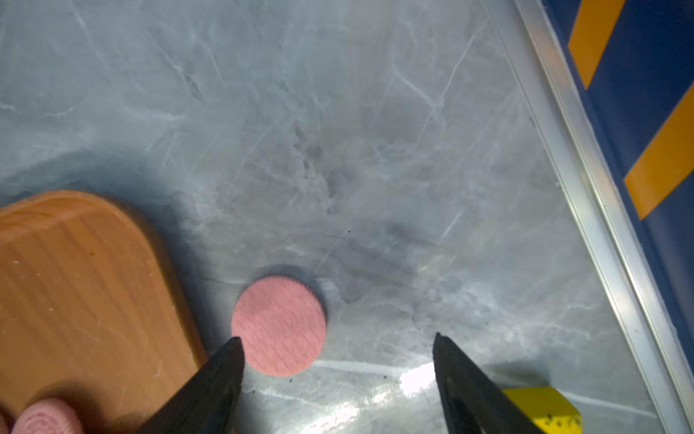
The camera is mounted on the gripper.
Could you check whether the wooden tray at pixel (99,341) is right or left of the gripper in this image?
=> Left.
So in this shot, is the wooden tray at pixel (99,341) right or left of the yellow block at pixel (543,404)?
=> Left.
